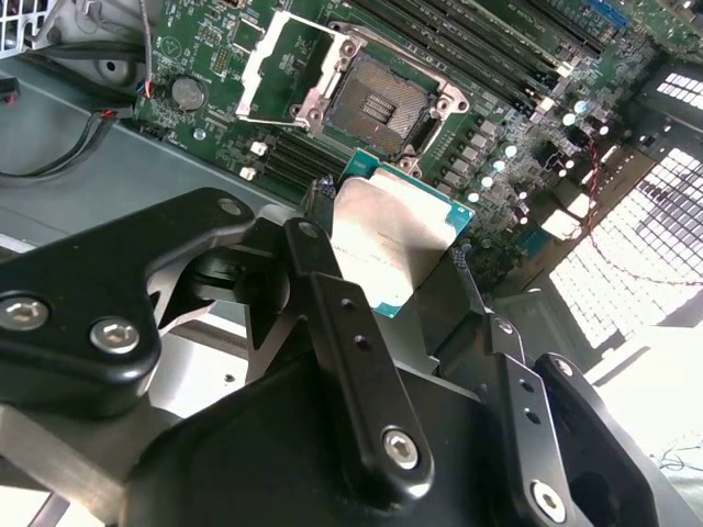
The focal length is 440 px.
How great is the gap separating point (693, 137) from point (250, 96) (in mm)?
257

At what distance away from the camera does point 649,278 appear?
0.244 m

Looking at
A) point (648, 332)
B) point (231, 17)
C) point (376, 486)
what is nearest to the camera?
point (376, 486)

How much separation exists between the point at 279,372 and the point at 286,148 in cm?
24.5

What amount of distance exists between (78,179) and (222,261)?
17.8 centimetres

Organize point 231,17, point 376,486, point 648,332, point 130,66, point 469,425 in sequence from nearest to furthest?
point 376,486 → point 469,425 → point 648,332 → point 231,17 → point 130,66

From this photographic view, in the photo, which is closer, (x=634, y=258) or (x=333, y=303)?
(x=333, y=303)

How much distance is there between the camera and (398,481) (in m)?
0.060

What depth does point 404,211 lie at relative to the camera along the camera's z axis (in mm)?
149

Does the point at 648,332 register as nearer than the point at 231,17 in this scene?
Yes

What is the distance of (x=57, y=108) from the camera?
27.2cm

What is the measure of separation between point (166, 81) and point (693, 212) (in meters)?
0.325

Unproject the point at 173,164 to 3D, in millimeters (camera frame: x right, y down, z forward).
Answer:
(-119, -64, 292)

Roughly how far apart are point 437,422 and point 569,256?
0.265 m

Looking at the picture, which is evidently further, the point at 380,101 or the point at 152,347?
the point at 380,101

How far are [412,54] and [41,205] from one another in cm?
22.1

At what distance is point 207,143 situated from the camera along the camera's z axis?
11.93 inches

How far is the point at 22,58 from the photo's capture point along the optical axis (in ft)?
0.933

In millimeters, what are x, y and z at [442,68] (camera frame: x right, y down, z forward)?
(58, -120, 272)

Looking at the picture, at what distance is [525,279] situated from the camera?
1.093 ft

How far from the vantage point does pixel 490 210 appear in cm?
33.0

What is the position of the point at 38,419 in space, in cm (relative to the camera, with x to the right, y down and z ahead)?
(-4.3, 2.2, 5.9)

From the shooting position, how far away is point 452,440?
0.081 metres
